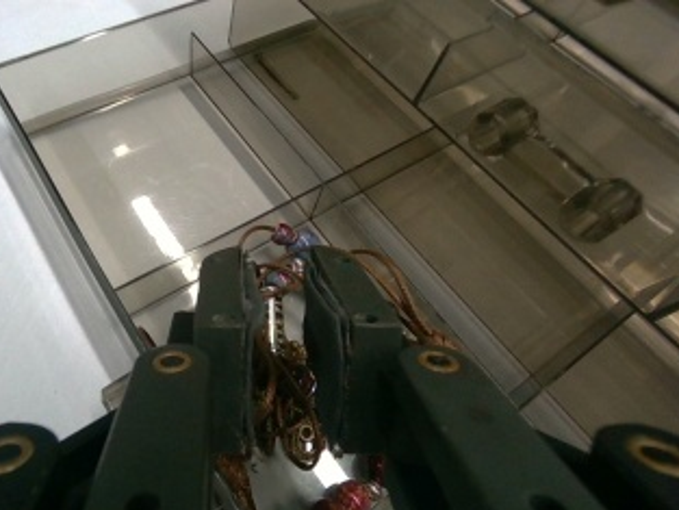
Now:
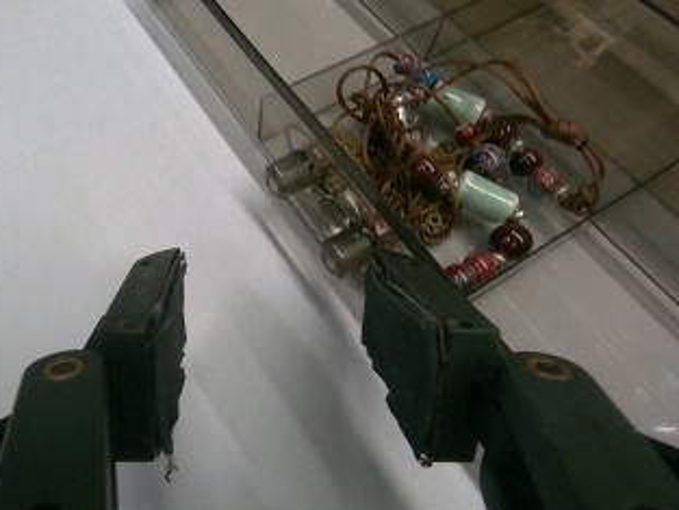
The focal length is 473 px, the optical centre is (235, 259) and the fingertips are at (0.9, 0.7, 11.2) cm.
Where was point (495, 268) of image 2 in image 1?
[369, 503]
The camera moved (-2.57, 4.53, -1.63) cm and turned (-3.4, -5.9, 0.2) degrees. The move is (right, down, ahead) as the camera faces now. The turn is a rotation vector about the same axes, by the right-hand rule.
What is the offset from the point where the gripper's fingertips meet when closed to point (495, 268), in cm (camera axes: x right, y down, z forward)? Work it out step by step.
Match in image 1: (369, 503)
Lens distortion: small
With the camera's turn undone = (369, 503) rotated by (3.4, 5.9, -0.2) degrees = (419, 476)
Disparity in y = 476 - 268 = 208 px
Pixels from centre = 476 - 259 = 217 px
Depth = (focal length * move down - pixels from centre * move ahead) / disparity = (473 * 4.53 - 217 * (-1.63)) / 208 = (2142.69 - (-353.71)) / 208 = 2496.4 / 208 = 12.0 cm
Right of the camera = (x - centre x) * depth / focal length = (495 - 235) * 12.0 / 473 = 6.6 cm
Down from the camera = (y - centre y) * depth / focal length = (268 - 259) * 12.0 / 473 = 0.2 cm
From the fingertips = (right, down, depth) - fingertips = (6.6, 0.2, 12.0) - (0.9, 0.7, 11.2) = (5.7, -0.5, 0.8) cm
Is that point where the fingertips would close? no
